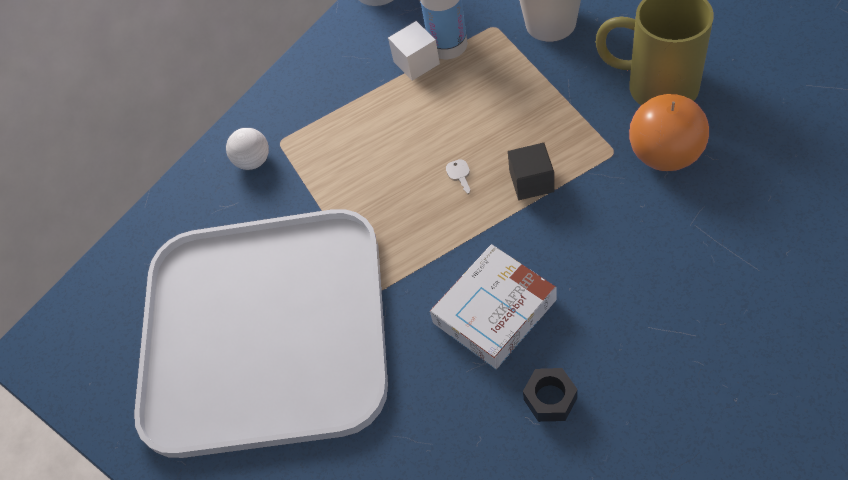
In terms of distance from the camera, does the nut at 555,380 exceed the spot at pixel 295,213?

nope

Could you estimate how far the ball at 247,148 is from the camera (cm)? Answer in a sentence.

Its depth is about 86.7 centimeters.

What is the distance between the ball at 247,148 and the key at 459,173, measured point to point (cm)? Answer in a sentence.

It comes to 21.3 centimeters.

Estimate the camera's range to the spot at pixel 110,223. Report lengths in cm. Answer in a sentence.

I'd say 128.0 centimeters.

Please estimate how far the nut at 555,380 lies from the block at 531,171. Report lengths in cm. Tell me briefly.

20.0 centimeters or so.

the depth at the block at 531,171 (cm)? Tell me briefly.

Close to 80.6 centimeters.

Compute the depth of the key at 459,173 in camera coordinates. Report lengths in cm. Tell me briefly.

Roughly 85.6 centimeters from the viewpoint.

